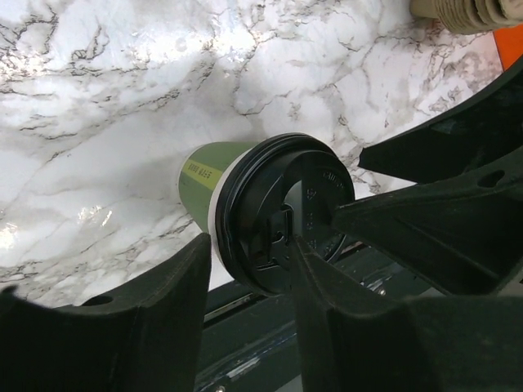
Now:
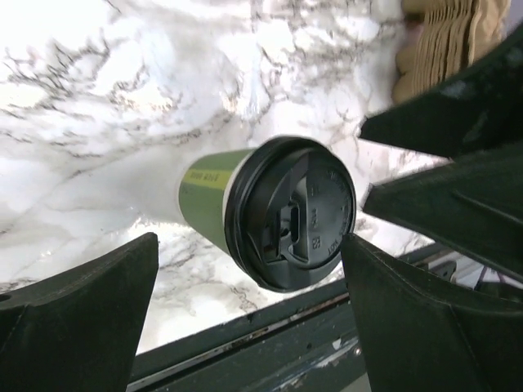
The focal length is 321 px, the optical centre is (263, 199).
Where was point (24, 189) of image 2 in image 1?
[5, 179]
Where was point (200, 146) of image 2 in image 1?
[181, 108]
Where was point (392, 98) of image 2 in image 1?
[410, 11]
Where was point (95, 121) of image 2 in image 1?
[60, 98]
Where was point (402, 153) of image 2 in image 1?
[426, 78]
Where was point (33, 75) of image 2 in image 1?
out of view
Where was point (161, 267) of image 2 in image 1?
[162, 235]
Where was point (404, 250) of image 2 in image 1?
hidden
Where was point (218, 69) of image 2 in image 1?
[187, 14]
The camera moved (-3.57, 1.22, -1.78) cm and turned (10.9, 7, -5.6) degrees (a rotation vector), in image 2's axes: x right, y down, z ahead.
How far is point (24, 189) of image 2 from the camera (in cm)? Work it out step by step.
Same point in image 1: (5, 179)
Lens distortion: small
With the camera's turn undone = (5, 179) rotated by (-10.9, -7, 5.6) degrees = (-66, 211)
Disparity in x = -66 - 24 = -90 px
Pixels from centre = -66 - 263 = -329 px
Depth = (focal length · move right - pixels from centre · move ahead) / disparity = (321 · (-3.57) - (-329) · (-1.78)) / (-90) = (-1145.97 - 585.62) / (-90) = -1731.59 / (-90) = 19.2 cm
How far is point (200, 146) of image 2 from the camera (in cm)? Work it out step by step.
Same point in image 1: (181, 108)
Lens distortion: small
With the camera's turn undone = (181, 108) rotated by (-10.9, -7, 5.6) degrees = (148, 160)
Disparity in x = 148 - 200 = -52 px
Pixels from centre = 148 - 263 = -115 px
Depth = (focal length · move right - pixels from centre · move ahead) / disparity = (321 · (-3.57) - (-115) · (-1.78)) / (-52) = (-1145.97 - 204.7) / (-52) = -1350.67 / (-52) = 26.0 cm
